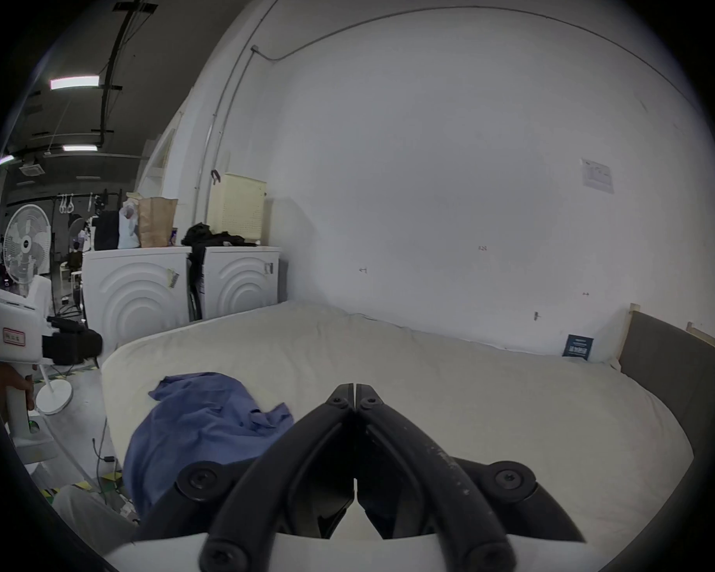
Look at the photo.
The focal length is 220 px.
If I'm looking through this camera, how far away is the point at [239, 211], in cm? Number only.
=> 134.4
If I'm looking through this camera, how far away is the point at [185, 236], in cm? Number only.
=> 112.0
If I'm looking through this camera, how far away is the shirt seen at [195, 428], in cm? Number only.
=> 29.2
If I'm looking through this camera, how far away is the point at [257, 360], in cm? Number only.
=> 62.4
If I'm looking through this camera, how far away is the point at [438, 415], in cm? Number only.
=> 45.4
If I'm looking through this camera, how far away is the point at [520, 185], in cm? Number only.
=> 83.7
